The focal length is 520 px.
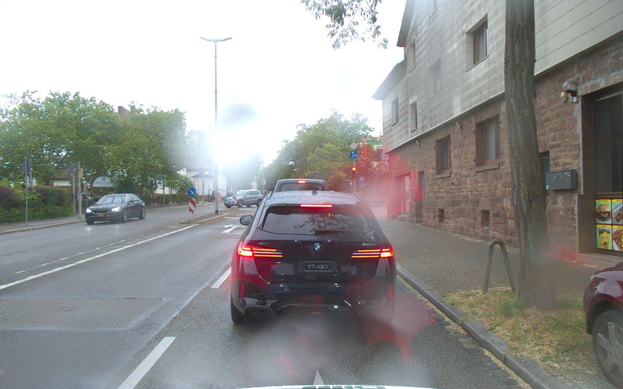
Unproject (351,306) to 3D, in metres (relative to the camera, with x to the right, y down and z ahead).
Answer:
(0.36, 1.11, 5.28)

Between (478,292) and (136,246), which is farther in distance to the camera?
(136,246)

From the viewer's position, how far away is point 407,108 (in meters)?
22.2

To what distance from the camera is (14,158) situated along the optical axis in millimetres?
49095

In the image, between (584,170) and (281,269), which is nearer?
(281,269)

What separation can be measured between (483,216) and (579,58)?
5553 millimetres

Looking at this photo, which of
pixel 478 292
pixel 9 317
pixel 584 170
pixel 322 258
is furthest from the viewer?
pixel 584 170

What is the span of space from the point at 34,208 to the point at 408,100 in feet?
70.1

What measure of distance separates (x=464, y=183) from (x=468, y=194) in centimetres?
43

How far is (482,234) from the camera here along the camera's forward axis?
47.8ft

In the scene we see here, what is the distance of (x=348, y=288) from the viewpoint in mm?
5245

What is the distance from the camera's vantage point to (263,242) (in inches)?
208

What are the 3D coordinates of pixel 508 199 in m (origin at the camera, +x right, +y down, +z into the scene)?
(4.72, 0.20, 12.88)

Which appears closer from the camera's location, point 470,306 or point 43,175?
point 470,306

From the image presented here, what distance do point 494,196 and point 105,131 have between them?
48.8 metres

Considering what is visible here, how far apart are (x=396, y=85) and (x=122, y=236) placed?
1368cm

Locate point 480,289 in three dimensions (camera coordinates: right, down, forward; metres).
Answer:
(2.35, 1.34, 7.50)

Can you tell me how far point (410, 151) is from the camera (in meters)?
22.8

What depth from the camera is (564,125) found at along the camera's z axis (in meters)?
10.5

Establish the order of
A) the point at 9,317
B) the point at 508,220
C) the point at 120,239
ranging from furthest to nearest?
the point at 120,239 > the point at 508,220 > the point at 9,317

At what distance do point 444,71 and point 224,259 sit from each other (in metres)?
13.8

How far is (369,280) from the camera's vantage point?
209 inches

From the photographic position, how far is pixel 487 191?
47.5 feet
